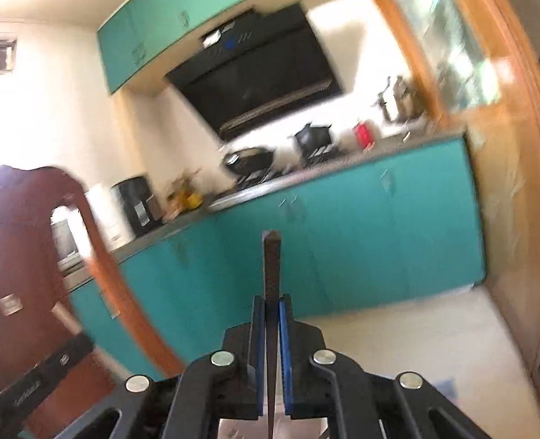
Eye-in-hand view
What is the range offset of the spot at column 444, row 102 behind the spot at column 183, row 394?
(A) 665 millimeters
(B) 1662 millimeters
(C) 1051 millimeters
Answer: (C)
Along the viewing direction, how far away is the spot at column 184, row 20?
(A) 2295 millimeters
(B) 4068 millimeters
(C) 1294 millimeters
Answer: (C)
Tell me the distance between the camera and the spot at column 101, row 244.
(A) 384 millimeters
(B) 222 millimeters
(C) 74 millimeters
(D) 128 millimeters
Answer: (A)
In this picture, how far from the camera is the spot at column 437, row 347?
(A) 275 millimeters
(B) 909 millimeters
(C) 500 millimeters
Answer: (B)
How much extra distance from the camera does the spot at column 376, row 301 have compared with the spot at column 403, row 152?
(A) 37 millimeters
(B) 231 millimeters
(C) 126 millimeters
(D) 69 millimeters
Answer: (B)
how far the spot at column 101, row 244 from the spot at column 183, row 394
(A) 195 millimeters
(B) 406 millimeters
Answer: (B)
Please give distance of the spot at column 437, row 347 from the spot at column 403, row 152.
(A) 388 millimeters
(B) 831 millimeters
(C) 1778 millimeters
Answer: (B)
